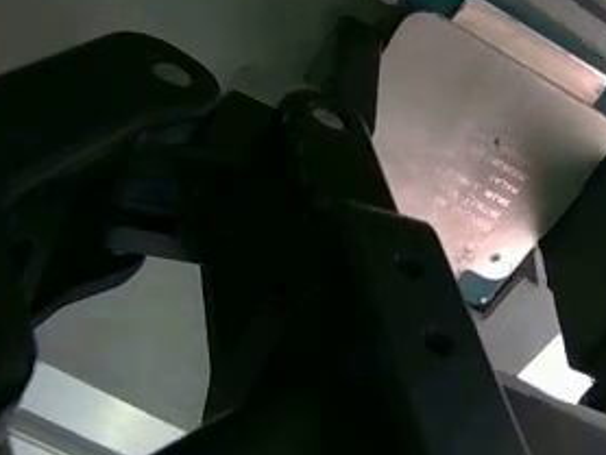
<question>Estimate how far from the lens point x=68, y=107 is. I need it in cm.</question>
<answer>9.6 cm.</answer>
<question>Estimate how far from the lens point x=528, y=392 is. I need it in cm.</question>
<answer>8.8 cm.</answer>
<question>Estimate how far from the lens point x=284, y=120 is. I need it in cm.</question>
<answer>10.9 cm.</answer>
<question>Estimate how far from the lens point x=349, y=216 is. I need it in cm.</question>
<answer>9.0 cm.</answer>
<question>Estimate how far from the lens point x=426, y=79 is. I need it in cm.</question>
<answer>13.6 cm.</answer>
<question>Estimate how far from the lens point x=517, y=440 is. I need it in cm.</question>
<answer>7.1 cm.</answer>
